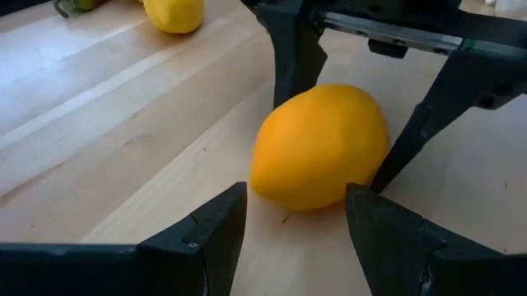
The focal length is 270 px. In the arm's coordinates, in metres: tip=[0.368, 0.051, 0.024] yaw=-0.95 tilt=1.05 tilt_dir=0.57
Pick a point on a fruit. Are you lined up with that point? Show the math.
Fruit: at (320, 147)
Where the gripper would land if lowered vertically: (279, 231)
Offset right in the picture: about 0.011 m
Offset up in the picture: about 0.015 m
Picture right, in the arm's axes = (cos(yaw), sin(yaw)) = (cos(-0.95), sin(-0.95)) = (0.582, -0.813)
Picture up, in the arm's axes = (-sin(yaw), cos(yaw)) = (0.813, 0.582)
Move = offset right * picture right + offset up * picture up = 0.011 * (0.582, -0.813) + 0.015 * (0.813, 0.582) = (0.019, 0.000) m
Target = tip + move = (0.368, 0.051) + (0.019, 0.000) = (0.387, 0.051) m
Length of the move = sqrt(0.019^2 + 0.000^2) = 0.019 m
Lined up (within 0.02 m)? 0.019 < 0.02, so yes
